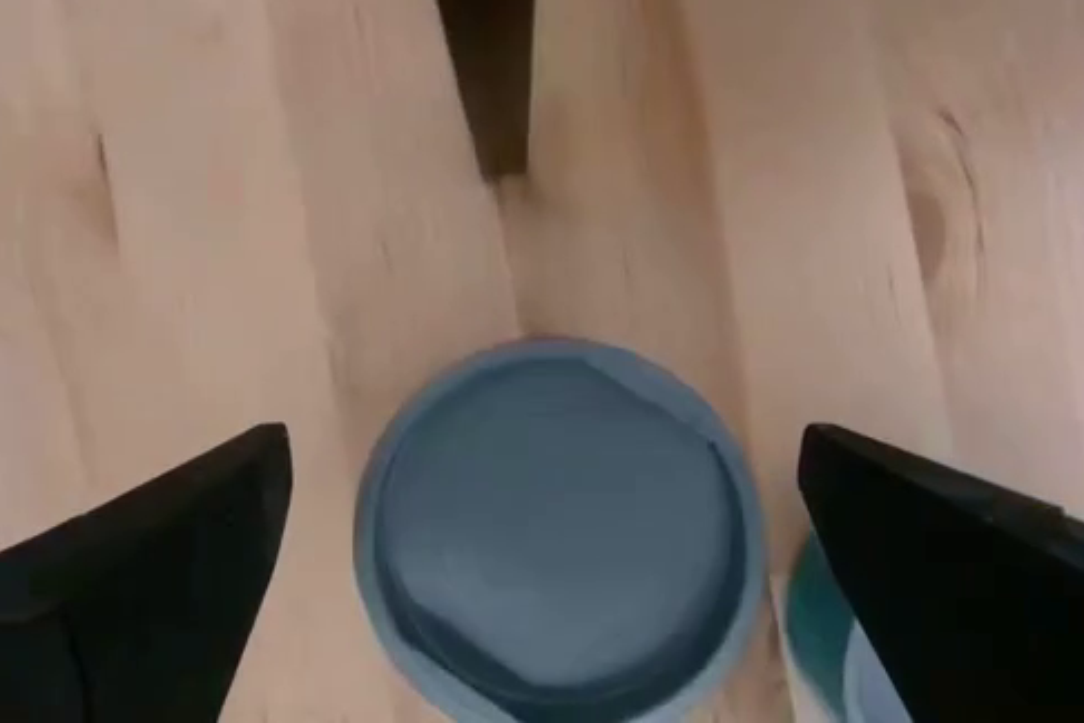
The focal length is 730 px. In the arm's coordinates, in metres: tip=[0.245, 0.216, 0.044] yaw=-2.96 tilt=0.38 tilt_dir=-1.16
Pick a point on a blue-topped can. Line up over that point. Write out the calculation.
Blue-topped can: at (558, 534)
Spot straight below the gripper: (556, 437)
Error right in the picture: about 0.001 m
Error up in the picture: about -0.016 m
Picture right, in the arm's axes = (cos(yaw), sin(yaw)) = (cos(-2.96), sin(-2.96)) = (-0.984, -0.181)
Picture up, in the arm's axes = (-sin(yaw), cos(yaw)) = (0.181, -0.984)
Move = error right * picture right + error up * picture up = 0.001 * (-0.984, -0.181) + (-0.016) * (0.181, -0.984) = (-0.004, 0.016) m
Goal = tip + move = (0.245, 0.216) + (-0.004, 0.016) = (0.241, 0.232) m
Length of the move = sqrt((-0.004)^2 + 0.016^2) = 0.016 m
Lined up before moving (within 0.02 m)? 0.016 < 0.02, so yes
